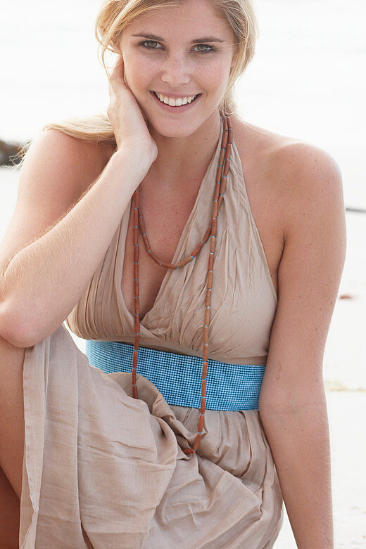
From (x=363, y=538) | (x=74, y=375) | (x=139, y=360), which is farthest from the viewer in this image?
(x=363, y=538)

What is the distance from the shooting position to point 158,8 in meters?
2.02

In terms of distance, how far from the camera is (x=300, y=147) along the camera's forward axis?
7.14ft

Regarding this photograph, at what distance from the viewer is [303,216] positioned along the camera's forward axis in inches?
83.2

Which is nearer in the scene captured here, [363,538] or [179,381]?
[179,381]

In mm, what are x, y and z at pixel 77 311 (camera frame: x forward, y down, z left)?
(2232, 98, 278)

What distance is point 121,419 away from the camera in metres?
1.92

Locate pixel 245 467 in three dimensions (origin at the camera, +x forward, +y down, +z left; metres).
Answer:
(2.12, 0.48, -0.16)

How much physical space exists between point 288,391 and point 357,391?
253cm

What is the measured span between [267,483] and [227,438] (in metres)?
0.15

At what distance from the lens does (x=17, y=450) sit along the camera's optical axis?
5.98 ft

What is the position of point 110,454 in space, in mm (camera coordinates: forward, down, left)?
(1839, 391, 158)

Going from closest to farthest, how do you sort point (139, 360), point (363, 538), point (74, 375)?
point (74, 375) → point (139, 360) → point (363, 538)

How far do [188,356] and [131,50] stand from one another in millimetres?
785

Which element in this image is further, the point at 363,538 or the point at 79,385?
the point at 363,538

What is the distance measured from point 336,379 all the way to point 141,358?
298 cm

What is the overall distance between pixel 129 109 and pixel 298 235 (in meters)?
0.55

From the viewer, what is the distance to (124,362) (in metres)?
2.20

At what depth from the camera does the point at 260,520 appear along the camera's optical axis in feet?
6.61

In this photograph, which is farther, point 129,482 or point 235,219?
point 235,219

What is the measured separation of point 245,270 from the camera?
2156 millimetres

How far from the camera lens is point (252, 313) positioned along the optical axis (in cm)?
213

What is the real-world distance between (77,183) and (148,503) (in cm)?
84
